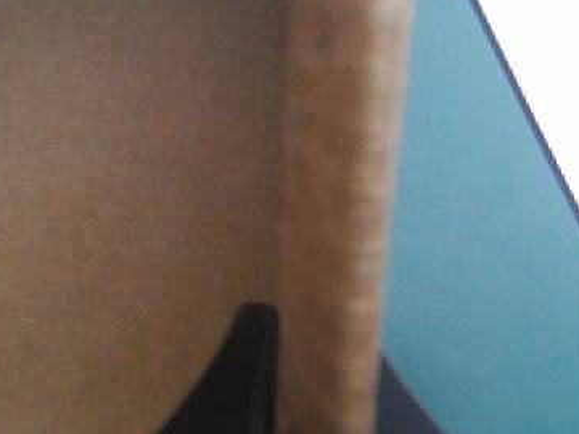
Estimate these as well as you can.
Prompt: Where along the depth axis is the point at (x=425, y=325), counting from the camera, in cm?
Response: 18.4 centimeters

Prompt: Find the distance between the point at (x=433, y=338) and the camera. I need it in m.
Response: 0.184 meters

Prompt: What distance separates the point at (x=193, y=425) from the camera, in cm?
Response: 8.6 centimeters

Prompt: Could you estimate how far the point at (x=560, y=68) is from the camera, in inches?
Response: 8.3 inches

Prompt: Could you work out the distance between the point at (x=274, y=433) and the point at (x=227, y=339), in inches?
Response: 0.9 inches

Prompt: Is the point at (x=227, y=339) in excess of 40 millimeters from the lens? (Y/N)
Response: Y

